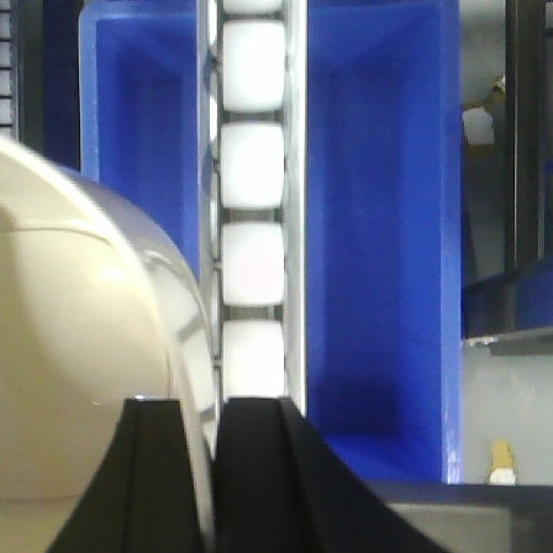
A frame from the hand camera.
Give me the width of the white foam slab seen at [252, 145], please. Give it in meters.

0.023 m wide.

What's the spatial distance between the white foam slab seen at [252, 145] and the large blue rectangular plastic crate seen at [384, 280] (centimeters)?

About 52.6 cm apart.

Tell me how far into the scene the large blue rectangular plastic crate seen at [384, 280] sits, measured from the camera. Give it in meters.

About 0.708 m.

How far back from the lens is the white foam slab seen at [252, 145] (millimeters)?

The white foam slab seen at [252, 145] sits about 220 mm away.

